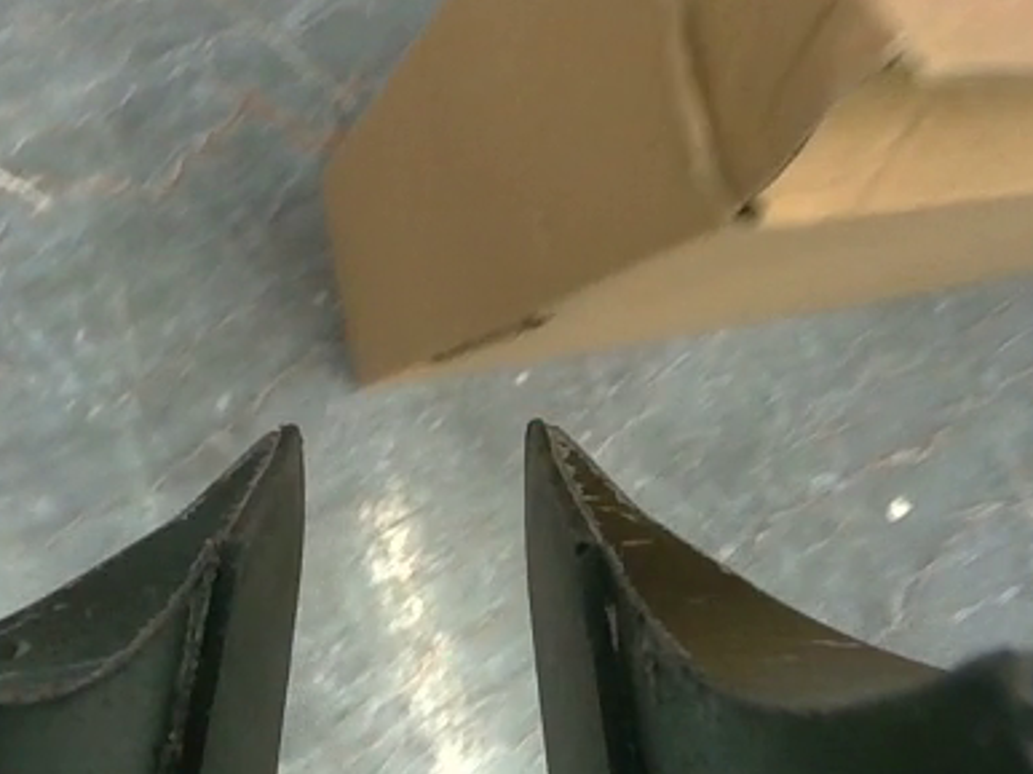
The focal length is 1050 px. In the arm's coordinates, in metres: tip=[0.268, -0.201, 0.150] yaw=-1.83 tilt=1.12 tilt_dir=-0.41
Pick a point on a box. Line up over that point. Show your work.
Box: at (822, 30)
Going straight down, the gripper lands at: (259, 501)
Error right in the image ≈ 0.025 m
Error up in the image ≈ 0.038 m
Image right, in the arm's axes = (cos(yaw), sin(yaw)) = (cos(-1.83), sin(-1.83)) = (-0.256, -0.967)
Image up, in the arm's axes = (-sin(yaw), cos(yaw)) = (0.967, -0.256)
Move = error right * image right + error up * image up = 0.025 * (-0.256, -0.967) + 0.038 * (0.967, -0.256) = (0.030, -0.034) m
New position = tip + move = (0.268, -0.201) + (0.030, -0.034) = (0.298, -0.235) m
Length of the move = sqrt(0.030^2 + (-0.034)^2) = 0.045 m
Already lined up (within 0.02 m)? 0.045 >= 0.02, so no
